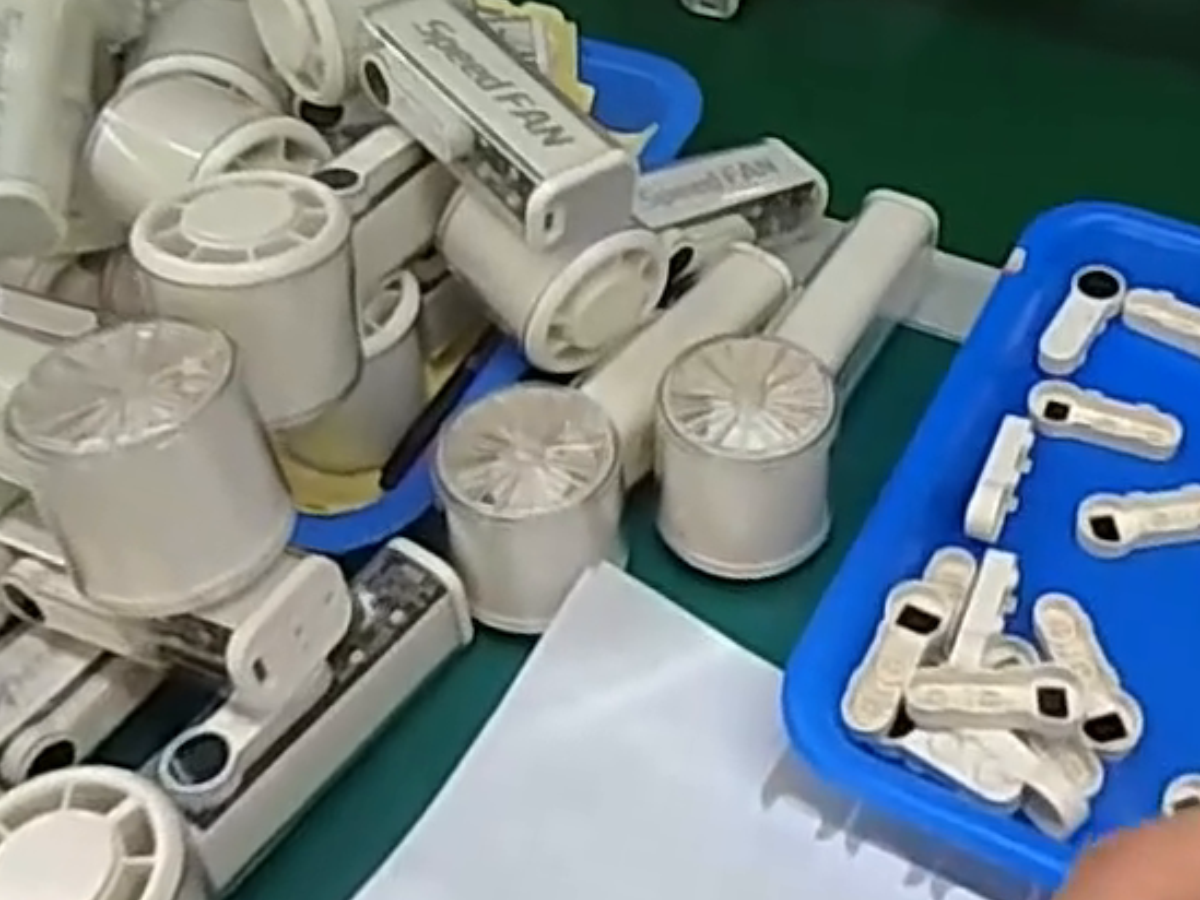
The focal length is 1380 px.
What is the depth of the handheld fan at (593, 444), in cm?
45.2
